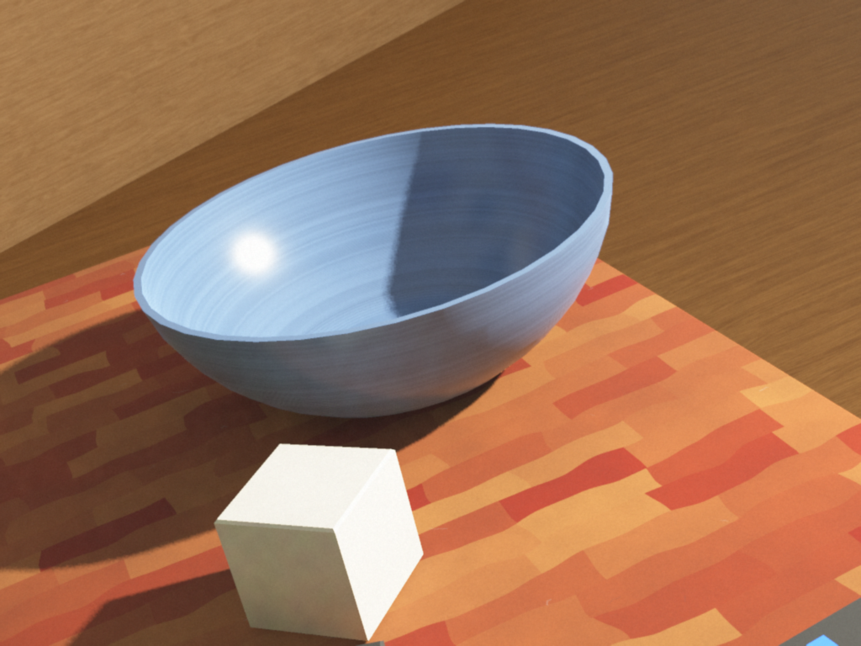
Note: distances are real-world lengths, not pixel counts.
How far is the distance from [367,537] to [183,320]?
170mm

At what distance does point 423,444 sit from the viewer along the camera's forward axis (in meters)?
0.499

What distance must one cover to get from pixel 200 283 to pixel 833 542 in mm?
276

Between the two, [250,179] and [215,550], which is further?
[250,179]

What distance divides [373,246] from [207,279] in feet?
0.250

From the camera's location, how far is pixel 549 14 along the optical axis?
4317mm

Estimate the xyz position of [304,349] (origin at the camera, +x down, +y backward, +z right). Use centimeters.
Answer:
(0.9, -45.7, -4.0)

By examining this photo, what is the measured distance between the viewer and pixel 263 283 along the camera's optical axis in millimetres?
591

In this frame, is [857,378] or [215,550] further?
[857,378]

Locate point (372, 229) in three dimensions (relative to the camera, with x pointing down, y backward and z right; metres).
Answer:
(-0.040, -0.612, -0.025)

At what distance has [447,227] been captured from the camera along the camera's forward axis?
605 mm

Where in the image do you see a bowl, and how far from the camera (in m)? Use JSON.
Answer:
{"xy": [382, 265], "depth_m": 0.606}

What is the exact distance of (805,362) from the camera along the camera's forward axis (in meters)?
2.246

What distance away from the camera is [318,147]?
369.3 centimetres

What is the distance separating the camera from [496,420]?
0.503m

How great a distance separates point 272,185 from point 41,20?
3.118 m

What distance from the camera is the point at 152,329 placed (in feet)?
2.088

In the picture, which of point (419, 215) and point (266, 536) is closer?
point (266, 536)
